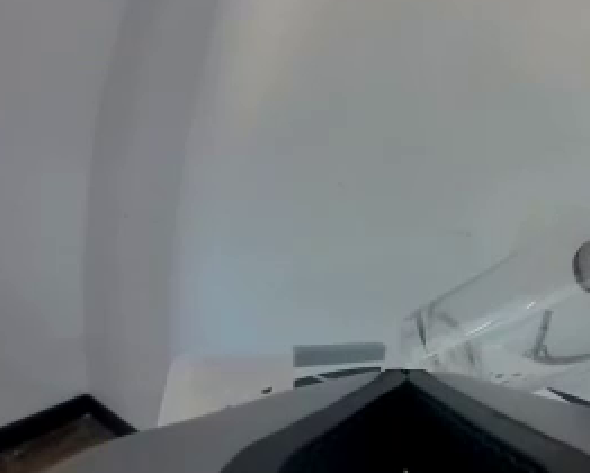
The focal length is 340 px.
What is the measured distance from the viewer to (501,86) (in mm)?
558

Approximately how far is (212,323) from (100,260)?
0.580 m

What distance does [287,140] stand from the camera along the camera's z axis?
82.0 centimetres

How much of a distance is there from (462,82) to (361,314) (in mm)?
559

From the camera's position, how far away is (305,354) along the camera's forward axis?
0.909ft

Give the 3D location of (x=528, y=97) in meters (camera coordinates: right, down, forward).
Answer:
(0.452, -0.278, 0.532)

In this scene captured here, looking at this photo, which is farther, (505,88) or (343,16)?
(343,16)

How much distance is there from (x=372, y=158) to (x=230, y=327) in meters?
0.595

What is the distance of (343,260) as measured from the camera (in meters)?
0.769

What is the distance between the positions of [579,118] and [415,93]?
35.2 centimetres

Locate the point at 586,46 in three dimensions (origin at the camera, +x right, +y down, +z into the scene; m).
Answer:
(0.568, -0.391, 0.453)

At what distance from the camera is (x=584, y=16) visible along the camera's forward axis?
44.5 centimetres

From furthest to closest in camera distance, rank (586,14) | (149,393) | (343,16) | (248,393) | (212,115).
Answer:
(149,393) → (212,115) → (343,16) → (586,14) → (248,393)

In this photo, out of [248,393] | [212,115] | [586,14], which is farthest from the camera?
[212,115]

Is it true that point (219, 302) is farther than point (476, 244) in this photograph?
Yes

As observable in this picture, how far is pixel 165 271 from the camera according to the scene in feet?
3.538

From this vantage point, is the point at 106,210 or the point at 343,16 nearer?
the point at 343,16

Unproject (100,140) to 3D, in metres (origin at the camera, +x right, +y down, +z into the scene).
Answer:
(-0.736, -0.332, 1.233)

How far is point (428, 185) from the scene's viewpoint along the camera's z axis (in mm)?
655

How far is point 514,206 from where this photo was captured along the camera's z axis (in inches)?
22.36

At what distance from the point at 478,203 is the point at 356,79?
0.392 meters

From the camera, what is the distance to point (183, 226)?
1.020m

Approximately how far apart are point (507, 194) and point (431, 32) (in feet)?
1.306
